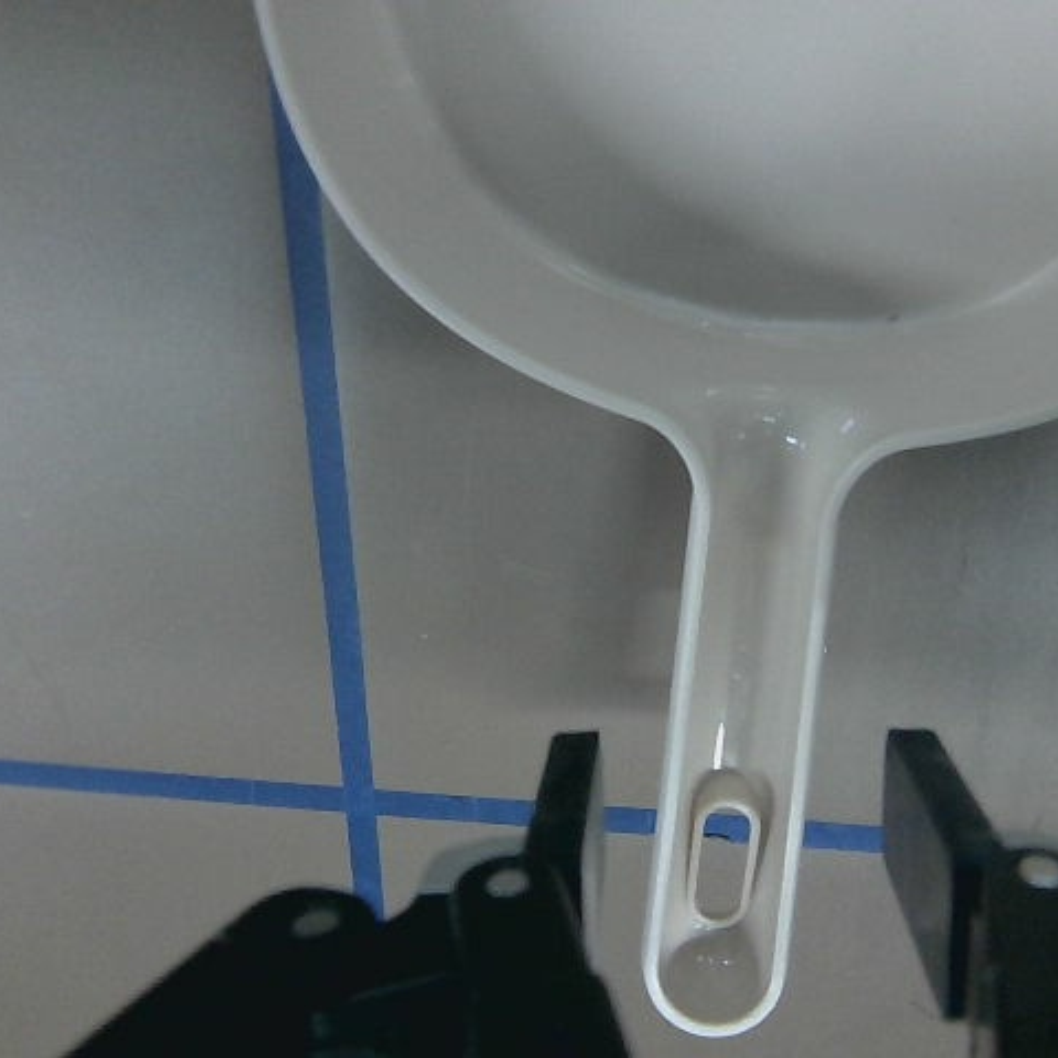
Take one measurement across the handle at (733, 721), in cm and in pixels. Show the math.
True size ≈ 2.8 cm
Endpoints: (670, 713), (812, 731)
Size in pixels = √((812 - 670)² + (731 - 713)²) = 143 px
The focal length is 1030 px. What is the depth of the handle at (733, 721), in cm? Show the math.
Distance = focal length × true size / size in pixels = 1030 × 2.8 / 143 = 20.2 cm
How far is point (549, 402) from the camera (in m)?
0.272
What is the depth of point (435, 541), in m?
0.288
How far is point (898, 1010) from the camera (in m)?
0.340
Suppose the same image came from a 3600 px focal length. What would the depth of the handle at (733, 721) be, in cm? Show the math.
Distance = focal length × true size / size in pixels = 3600 × 2.8 / 143 = 70.5 cm
